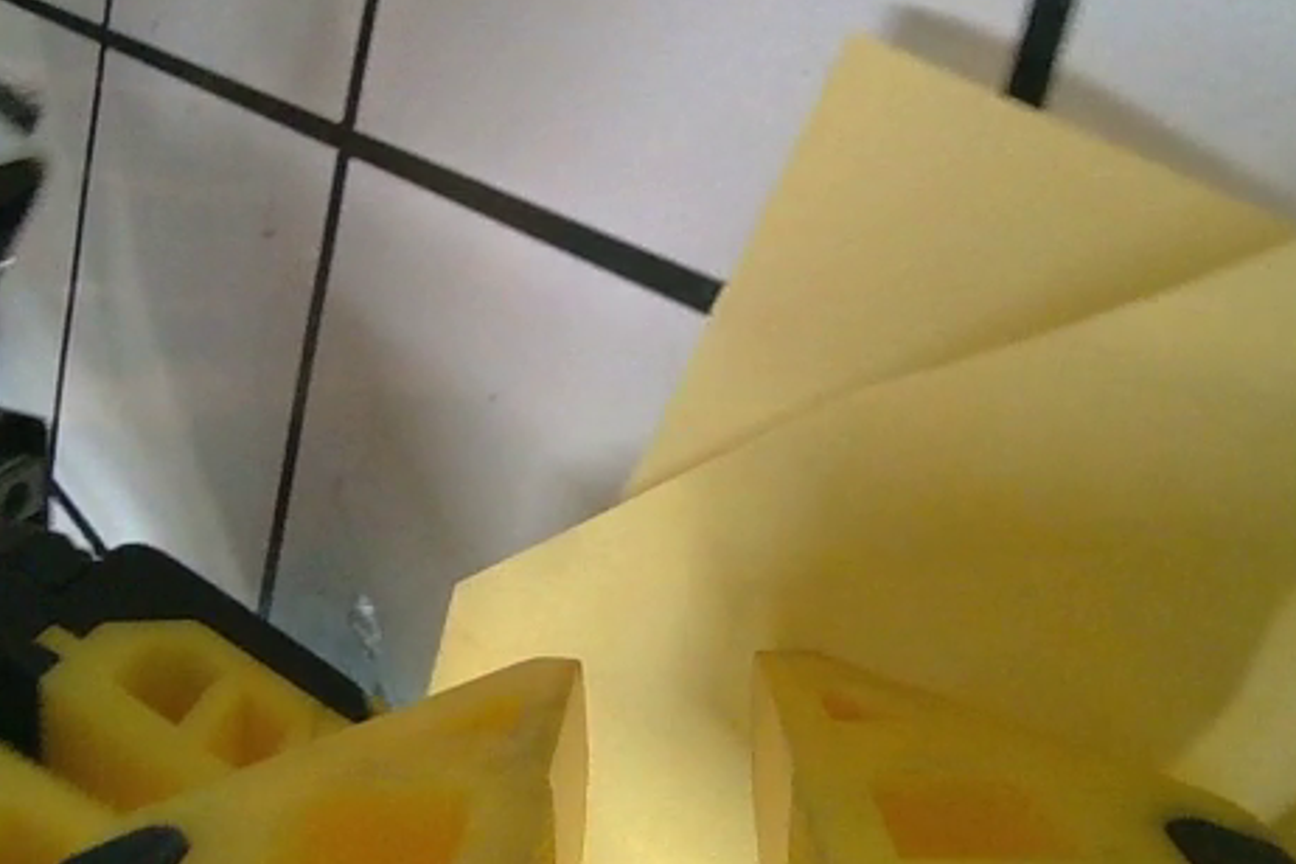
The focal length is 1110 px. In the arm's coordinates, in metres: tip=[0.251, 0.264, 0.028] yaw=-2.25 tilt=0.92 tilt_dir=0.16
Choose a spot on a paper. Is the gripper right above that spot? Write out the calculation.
Paper: at (1092, 461)
Where the gripper would land: (711, 699)
Gap right in the picture ≈ 0.034 m
Gap up in the picture ≈ 0.021 m
Picture right, in the arm's axes = (cos(yaw), sin(yaw)) = (cos(-2.25), sin(-2.25)) = (-0.628, -0.778)
Picture up, in the arm's axes = (-sin(yaw), cos(yaw)) = (0.778, -0.628)
Move = gap right × picture right + gap up × picture up = 0.034 × (-0.628, -0.778) + 0.021 × (0.778, -0.628) = (-0.005, -0.040) m
Goal = tip + move = (0.251, 0.264) + (-0.005, -0.040) = (0.246, 0.224) m
Length of the move = √((-0.005)² + (-0.040)²) = 0.040 m
Lined up (within 0.02 m)? 0.040 ≥ 0.02, so no
